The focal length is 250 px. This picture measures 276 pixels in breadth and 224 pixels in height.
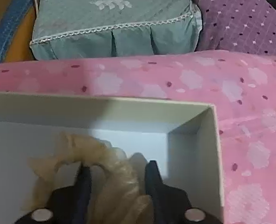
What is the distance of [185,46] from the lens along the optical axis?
0.648m

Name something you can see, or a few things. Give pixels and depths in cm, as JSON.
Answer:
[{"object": "white shallow box", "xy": [19, 101], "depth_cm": 12.0}]

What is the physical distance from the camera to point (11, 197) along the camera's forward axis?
0.397 ft

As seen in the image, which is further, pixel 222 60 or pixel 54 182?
pixel 222 60

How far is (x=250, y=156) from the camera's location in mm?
133

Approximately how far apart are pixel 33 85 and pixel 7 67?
0.031 m

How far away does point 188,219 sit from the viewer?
7.5 cm

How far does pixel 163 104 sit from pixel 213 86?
5.7 centimetres

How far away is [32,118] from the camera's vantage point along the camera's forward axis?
0.134 m

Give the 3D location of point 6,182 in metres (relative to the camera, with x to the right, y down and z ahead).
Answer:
(-0.074, 0.042, 0.125)

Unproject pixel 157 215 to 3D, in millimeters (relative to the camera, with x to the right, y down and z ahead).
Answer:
(7, 36, 81)

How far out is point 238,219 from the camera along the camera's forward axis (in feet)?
0.385

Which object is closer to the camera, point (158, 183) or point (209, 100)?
point (158, 183)

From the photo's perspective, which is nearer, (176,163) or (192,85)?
(176,163)

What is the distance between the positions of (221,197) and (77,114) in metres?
0.081

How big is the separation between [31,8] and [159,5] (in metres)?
0.399

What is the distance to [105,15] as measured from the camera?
24.71 inches

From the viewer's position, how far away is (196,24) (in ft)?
2.005
